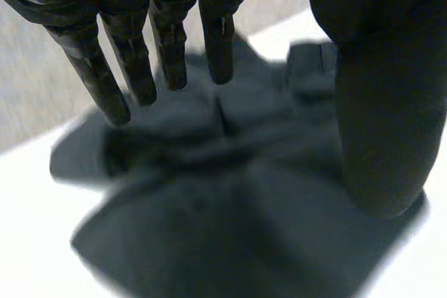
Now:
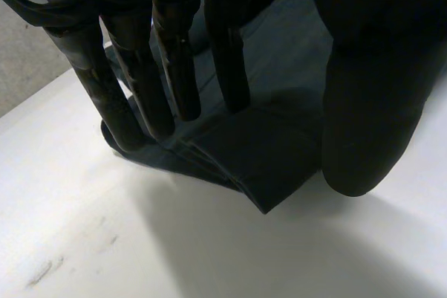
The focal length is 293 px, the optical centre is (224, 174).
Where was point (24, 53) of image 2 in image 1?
[43, 99]
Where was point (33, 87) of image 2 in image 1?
[44, 128]
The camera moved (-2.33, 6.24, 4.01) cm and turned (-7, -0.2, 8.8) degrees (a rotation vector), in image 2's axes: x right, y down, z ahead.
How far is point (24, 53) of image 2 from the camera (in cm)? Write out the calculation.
Match in image 1: (43, 99)
Lens distortion: small
With the camera's turn undone = (43, 99) rotated by (7, 0.2, -8.8) degrees = (26, 90)
Parallax in y = 90 - 53 = 37 px
Pixels from centre = 90 - 174 = -84 px
Depth = (focal length * move down - pixels from centre * move ahead) / parallax = (293 * 6.24 - (-84) * 4.01) / 37 = (1828.32 - (-336.84)) / 37 = 2165.16 / 37 = 58.5 cm
